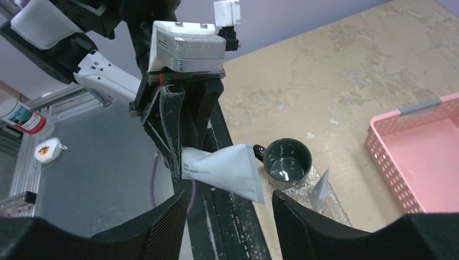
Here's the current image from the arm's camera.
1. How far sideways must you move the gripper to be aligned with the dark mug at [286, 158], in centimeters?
right by 12.3 cm
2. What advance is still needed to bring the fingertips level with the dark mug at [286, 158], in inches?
about 10.5 in
